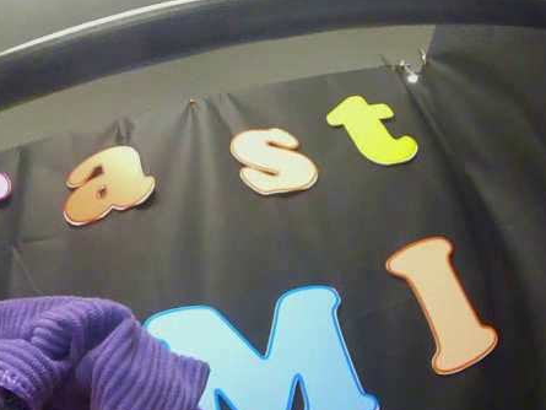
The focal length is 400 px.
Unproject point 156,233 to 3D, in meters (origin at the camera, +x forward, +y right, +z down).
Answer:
(0.777, -0.237, 0.067)

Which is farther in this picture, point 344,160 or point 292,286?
point 344,160

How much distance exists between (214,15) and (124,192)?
85.0cm

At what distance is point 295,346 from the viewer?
59.0cm

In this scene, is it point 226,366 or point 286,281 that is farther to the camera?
point 286,281

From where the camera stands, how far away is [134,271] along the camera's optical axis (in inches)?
27.76

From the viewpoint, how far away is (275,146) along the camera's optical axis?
97.0 centimetres

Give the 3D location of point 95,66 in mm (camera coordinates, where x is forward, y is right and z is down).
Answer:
(87, -42, -41)

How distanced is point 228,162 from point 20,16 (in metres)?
1.805

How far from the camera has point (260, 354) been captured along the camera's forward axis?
1.912ft

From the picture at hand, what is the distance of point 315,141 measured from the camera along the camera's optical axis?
974 millimetres

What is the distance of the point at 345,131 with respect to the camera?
3.263 feet

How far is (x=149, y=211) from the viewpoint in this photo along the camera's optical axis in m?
0.825

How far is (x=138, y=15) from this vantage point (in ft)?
0.287

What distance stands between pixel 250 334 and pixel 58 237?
1.631 ft

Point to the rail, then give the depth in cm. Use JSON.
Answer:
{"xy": [124, 43], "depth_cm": 8.6}

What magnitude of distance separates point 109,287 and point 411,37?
9.292 feet

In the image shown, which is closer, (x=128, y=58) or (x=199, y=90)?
(x=128, y=58)
